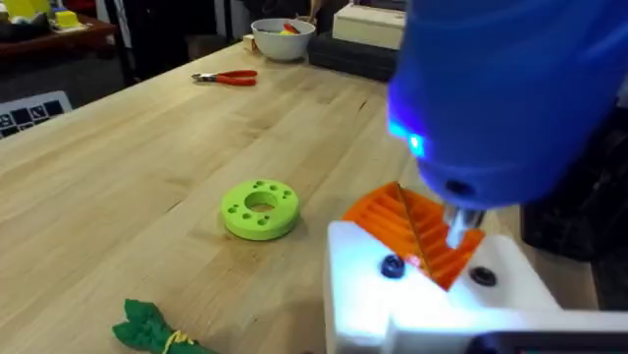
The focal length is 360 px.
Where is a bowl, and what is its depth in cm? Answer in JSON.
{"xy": [283, 38], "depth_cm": 80.1}
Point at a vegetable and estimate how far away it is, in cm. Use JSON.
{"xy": [152, 329], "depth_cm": 28.2}
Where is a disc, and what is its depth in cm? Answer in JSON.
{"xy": [260, 208], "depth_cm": 42.1}
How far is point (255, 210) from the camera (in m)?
0.418
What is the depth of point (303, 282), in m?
0.348
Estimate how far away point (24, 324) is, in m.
0.298
